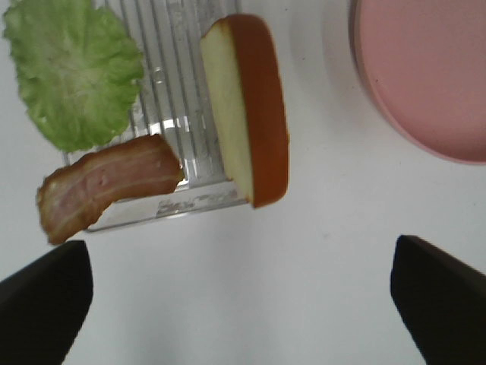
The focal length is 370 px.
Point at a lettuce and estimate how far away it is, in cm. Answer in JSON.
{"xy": [78, 61], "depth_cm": 27.2}
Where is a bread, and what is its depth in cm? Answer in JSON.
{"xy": [237, 46], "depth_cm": 17.5}
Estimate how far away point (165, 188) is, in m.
0.30
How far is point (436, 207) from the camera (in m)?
0.33
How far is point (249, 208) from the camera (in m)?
0.32
